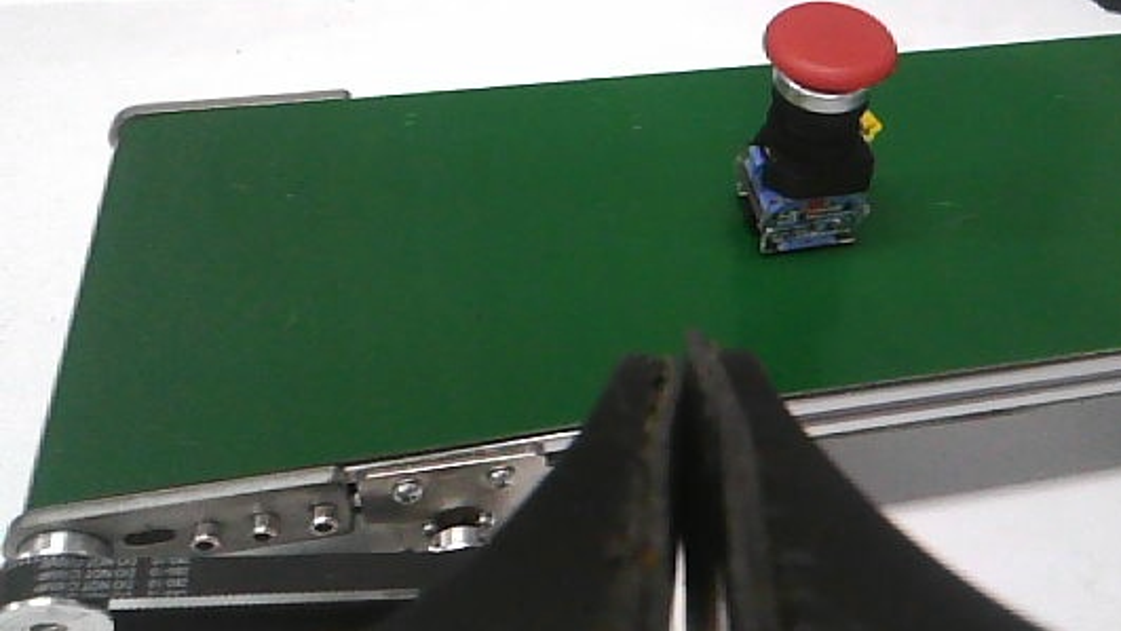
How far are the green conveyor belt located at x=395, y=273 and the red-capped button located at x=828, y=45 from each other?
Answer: 148 millimetres
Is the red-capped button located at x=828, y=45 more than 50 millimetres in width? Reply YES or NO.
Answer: NO
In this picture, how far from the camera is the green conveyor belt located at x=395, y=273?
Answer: 319 millimetres
